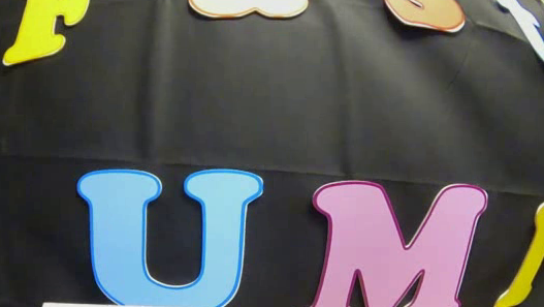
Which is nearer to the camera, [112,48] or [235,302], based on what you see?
[235,302]

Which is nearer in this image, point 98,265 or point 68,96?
point 98,265

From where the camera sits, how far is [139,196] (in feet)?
1.74

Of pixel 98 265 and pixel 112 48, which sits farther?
pixel 112 48

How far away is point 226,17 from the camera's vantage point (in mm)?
597

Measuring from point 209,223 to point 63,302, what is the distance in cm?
37.4

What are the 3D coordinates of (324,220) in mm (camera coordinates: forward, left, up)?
(539, -92, -120)

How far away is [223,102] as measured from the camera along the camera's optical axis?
22.22 inches

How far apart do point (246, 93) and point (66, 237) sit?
45.8 cm

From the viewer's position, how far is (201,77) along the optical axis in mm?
572

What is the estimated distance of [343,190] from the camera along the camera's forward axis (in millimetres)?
540

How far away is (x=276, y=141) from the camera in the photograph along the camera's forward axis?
555 mm

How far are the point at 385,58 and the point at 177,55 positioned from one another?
0.39 metres

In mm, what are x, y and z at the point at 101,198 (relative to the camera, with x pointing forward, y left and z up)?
(524, 301, -90)

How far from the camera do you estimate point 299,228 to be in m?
0.54

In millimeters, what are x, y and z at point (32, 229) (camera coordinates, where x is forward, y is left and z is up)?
(517, 474, -172)

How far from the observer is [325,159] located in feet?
1.80

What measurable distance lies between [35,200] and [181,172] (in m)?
0.32

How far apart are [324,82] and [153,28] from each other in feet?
1.14

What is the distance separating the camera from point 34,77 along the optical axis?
22.18 inches

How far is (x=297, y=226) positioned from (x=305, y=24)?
1.355ft
